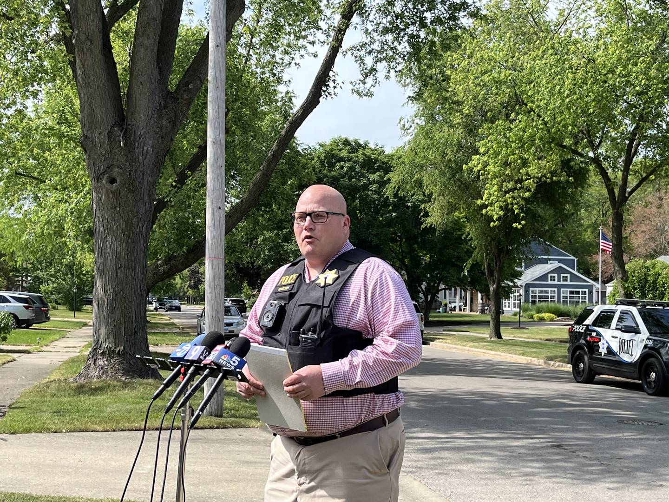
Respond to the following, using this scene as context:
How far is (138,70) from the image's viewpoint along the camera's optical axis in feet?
41.9

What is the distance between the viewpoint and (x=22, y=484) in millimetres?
6242

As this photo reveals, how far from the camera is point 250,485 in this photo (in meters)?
6.58

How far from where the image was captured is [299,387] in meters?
2.91

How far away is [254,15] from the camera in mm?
17828

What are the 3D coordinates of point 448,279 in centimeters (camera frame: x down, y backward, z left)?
(188, -4881, -748)

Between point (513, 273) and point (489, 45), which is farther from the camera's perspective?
point (513, 273)

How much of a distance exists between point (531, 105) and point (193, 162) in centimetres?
937

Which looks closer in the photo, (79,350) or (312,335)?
(312,335)

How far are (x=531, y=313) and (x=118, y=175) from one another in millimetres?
58876

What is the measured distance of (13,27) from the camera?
1369cm

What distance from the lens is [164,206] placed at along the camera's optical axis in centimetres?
1984

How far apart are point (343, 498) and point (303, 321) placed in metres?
0.76

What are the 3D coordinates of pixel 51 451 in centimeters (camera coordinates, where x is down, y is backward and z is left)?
(208, -770, 294)

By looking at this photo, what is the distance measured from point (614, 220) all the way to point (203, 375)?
66.2ft

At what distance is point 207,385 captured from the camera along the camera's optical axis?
389 inches

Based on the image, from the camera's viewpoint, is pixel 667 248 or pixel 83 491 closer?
pixel 83 491

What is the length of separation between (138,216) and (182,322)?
139 ft

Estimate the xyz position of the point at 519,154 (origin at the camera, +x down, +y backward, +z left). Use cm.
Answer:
(-273, -2098, -524)

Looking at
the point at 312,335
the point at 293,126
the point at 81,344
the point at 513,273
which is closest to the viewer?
the point at 312,335

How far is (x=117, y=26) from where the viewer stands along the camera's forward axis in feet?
66.6

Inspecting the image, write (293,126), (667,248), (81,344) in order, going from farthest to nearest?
(667,248) → (81,344) → (293,126)

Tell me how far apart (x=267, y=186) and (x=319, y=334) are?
20.6 metres
